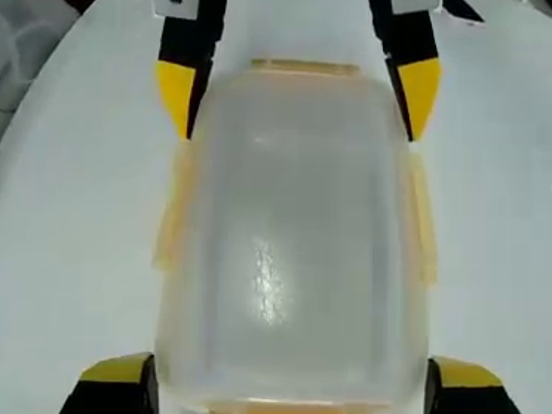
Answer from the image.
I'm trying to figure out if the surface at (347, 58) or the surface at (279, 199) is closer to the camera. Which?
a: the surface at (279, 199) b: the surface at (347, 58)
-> a
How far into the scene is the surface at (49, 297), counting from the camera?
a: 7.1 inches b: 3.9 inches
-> a
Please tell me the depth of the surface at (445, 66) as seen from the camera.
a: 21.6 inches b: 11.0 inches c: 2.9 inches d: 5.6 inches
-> b
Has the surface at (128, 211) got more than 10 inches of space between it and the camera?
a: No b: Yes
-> a
